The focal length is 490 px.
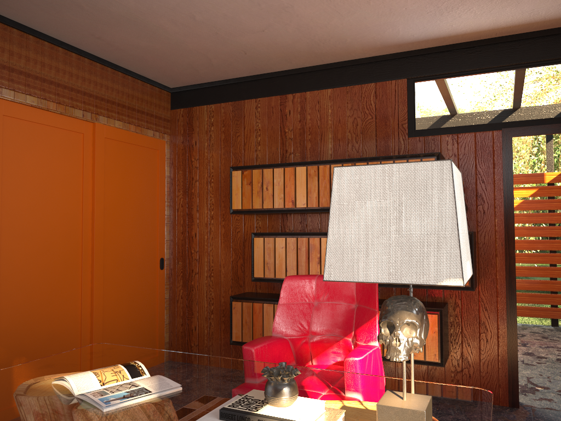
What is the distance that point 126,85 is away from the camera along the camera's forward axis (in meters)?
4.09

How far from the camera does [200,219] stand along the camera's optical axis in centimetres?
444

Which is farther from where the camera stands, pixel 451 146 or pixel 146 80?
pixel 146 80

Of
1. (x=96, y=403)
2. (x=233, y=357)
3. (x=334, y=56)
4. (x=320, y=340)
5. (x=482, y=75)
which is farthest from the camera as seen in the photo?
(x=233, y=357)

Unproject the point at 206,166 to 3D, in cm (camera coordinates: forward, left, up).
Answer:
(444, 68, 40)

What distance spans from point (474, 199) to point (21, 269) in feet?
10.3

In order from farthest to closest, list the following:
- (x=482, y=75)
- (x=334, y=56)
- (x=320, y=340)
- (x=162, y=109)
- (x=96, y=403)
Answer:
(x=162, y=109) > (x=334, y=56) > (x=482, y=75) > (x=320, y=340) > (x=96, y=403)

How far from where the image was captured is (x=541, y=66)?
3355 millimetres

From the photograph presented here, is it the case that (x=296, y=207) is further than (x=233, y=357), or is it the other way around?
(x=233, y=357)

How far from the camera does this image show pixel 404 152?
3.70 metres

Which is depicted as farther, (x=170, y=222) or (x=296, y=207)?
(x=170, y=222)

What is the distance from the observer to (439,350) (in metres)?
3.26

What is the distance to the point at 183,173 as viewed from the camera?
4543mm

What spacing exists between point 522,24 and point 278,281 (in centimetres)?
247

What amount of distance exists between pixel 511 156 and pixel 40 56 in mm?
3327

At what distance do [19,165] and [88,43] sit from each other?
3.33 ft

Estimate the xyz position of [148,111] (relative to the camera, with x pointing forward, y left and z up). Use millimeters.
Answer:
(4334, 1180, 882)

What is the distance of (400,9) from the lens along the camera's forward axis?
9.85ft

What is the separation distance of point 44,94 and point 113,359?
6.78 feet

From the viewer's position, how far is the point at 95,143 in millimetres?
3784

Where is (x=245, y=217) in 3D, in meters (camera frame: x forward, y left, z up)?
(4.25, 0.31, -0.06)

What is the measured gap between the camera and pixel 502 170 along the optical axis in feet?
11.2

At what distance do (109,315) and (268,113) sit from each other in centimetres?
212
